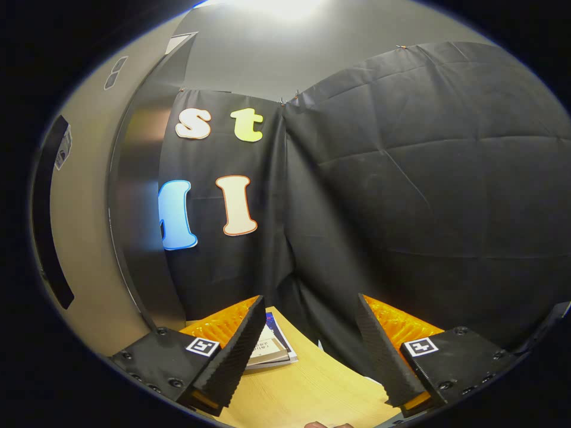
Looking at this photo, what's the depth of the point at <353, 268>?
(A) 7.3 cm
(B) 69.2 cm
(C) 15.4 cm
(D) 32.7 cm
(B) 69.2 cm
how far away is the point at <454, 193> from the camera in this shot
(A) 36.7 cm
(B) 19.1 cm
(A) 36.7 cm
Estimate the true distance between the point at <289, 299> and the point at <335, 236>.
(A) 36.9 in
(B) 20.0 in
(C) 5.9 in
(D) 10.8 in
(B) 20.0 in
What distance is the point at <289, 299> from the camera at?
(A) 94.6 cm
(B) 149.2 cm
(A) 94.6 cm
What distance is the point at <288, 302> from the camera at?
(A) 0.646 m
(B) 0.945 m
(B) 0.945 m
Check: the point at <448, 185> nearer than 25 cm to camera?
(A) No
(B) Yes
(A) No
